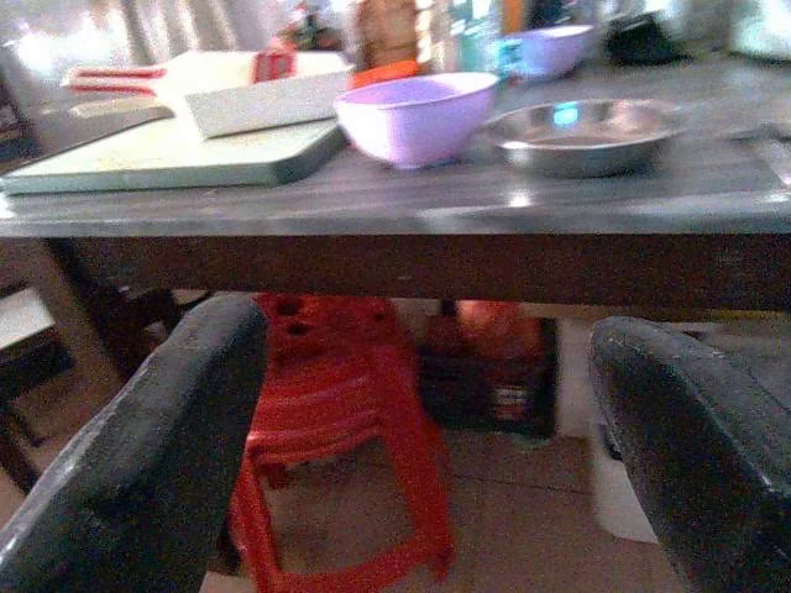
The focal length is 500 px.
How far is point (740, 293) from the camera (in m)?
0.342
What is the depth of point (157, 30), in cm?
102.5
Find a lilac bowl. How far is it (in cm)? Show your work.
Location: (408, 122)
Opposite edges: (347, 133), (488, 109)
Apparent size = √((488 - 347)² + (133 - 109)²) = 143 px
True size ≈ 12.1 cm
Distance = focal length · true size / apparent size = 500 · 12.1 / 143 = 42.3 cm
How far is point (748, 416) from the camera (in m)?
0.065
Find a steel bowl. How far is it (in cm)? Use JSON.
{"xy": [595, 124], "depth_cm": 43.7}
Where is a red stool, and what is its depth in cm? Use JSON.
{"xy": [339, 389], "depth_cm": 64.9}
